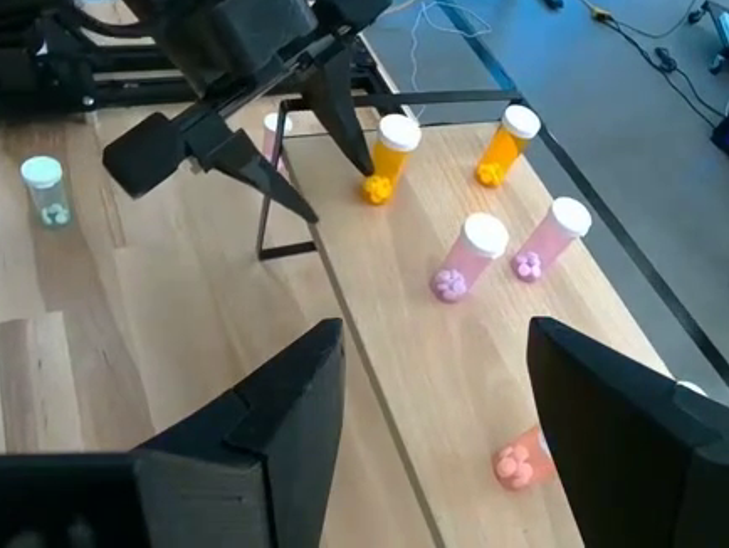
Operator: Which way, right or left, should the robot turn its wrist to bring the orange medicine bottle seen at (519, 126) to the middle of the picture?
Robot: right
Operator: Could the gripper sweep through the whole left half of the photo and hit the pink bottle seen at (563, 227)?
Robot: no
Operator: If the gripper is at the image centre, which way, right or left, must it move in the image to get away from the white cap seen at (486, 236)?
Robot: left
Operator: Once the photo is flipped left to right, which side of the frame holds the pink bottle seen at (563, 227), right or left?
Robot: left
